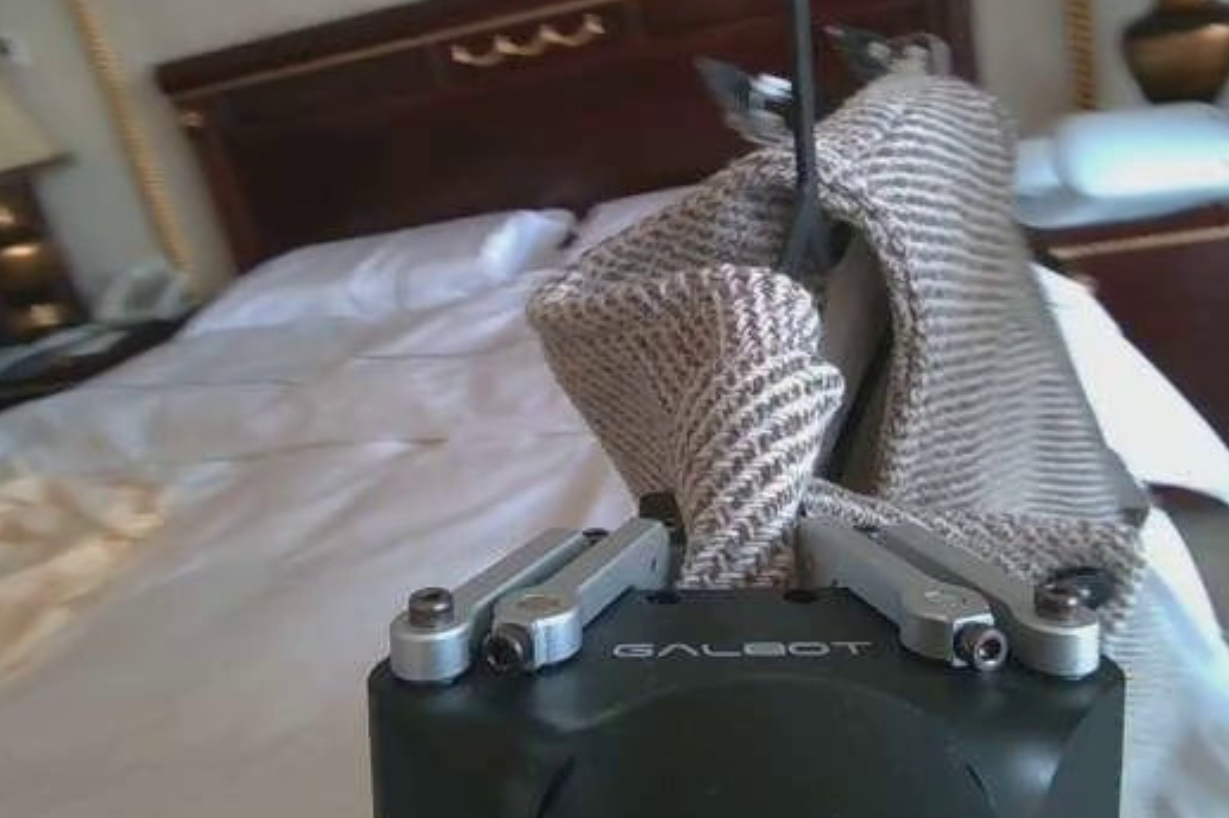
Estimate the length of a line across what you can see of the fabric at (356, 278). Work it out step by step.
Actual size ~ 79.3 cm
Opposite edges: (210, 305), (561, 242)
Apparent size = sqrt((561 - 210)**2 + (305 - 242)**2) = 357 px
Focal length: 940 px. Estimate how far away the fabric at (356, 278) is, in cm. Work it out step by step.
Distance = focal length * actual size / apparent size = 940 * 79.3 / 357 = 208.8 cm
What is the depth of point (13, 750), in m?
0.815
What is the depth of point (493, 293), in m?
1.567
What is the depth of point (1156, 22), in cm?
164.4
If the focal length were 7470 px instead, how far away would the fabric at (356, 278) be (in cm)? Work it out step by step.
Distance = focal length * actual size / apparent size = 7470 * 79.3 / 357 = 1659.3 cm
